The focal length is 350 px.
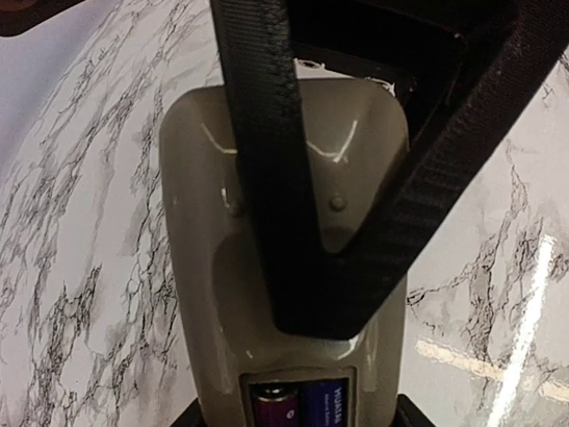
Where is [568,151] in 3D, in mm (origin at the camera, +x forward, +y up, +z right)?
(192, 48, 202)

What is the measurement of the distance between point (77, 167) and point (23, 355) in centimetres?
22.2

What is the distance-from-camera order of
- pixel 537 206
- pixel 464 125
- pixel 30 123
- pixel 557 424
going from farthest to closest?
1. pixel 30 123
2. pixel 537 206
3. pixel 557 424
4. pixel 464 125

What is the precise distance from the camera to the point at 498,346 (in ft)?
0.557

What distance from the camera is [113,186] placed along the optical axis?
31.9cm

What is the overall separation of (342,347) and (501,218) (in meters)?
0.184

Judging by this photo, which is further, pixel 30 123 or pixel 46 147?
pixel 30 123

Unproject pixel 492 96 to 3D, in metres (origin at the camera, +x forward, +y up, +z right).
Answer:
(0.044, 0.018, 0.031)

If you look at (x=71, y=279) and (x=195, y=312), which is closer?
(x=195, y=312)

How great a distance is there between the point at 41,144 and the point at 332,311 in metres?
0.518

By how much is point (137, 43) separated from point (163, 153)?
0.448m

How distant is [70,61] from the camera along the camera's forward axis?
48.2 centimetres

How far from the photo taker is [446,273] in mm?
196

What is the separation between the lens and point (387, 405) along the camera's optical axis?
0.070 metres

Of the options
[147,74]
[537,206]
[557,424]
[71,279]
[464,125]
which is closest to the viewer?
[464,125]

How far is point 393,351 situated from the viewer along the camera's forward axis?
6.8 centimetres

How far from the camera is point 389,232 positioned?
0.052 metres

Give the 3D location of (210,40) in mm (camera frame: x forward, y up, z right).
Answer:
(355, 193, -83)

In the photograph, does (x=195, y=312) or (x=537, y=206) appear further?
(x=537, y=206)

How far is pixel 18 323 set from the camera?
12.21 inches

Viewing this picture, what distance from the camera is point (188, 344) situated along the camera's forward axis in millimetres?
69

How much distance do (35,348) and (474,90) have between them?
409 millimetres

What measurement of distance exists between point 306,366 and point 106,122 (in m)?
0.391
